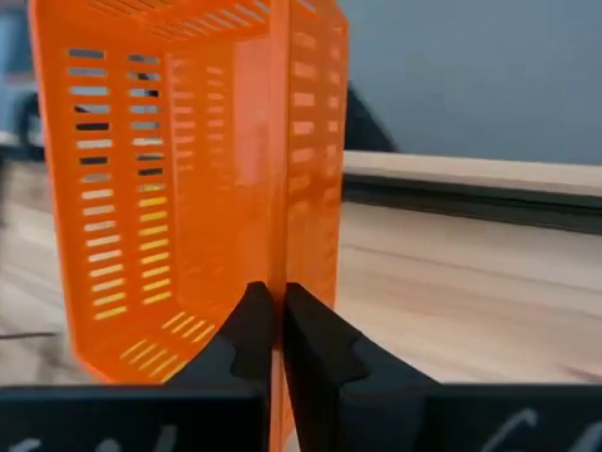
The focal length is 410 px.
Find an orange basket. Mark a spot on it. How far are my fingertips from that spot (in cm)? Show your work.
Where the fingertips would meet: pixel (282, 298), depth ≈ 10.9 cm
Orange basket: pixel (192, 87), depth ≈ 19.9 cm
Ahead = object depth - fingertip depth = 19.9 - 10.9 = 9.0 cm
Right of the fingertips ≈ -3.5 cm
Down from the fingertips ≈ -8.8 cm
Straight-line distance = √(ahead² + right² + down²) = √(9.0² + (-3.5)² + (-8.8)²) = 13.1 cm
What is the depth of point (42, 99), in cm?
16.0
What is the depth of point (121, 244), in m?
0.194
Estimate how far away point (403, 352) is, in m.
0.298
